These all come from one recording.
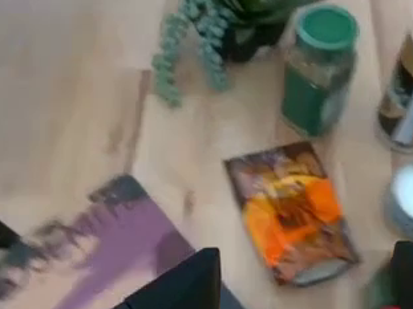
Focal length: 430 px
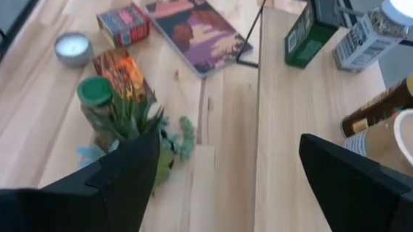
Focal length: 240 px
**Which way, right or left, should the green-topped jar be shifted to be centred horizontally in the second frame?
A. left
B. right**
B

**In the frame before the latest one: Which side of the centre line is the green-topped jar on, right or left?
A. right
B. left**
A

